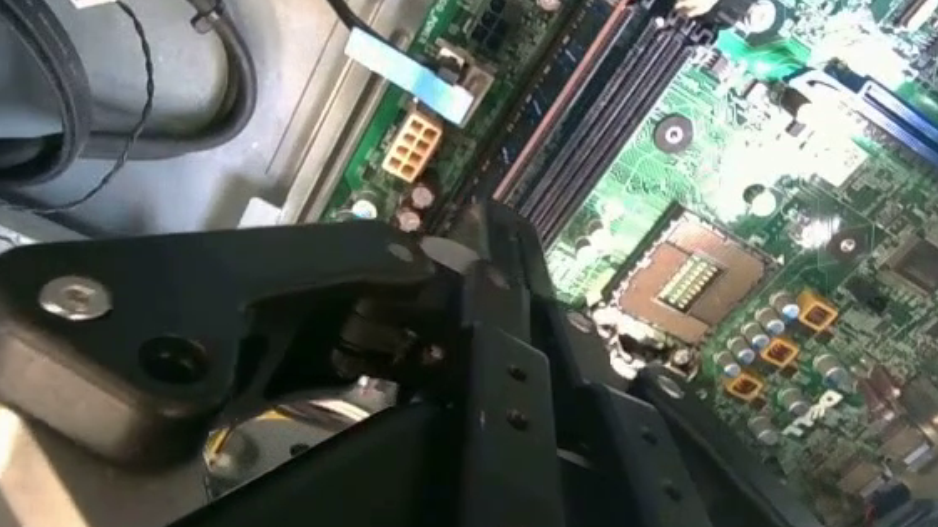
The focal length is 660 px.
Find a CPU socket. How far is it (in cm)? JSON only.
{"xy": [688, 276], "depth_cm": 22.4}
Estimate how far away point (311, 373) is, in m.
0.10
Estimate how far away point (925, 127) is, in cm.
18.8
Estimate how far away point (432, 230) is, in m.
0.20
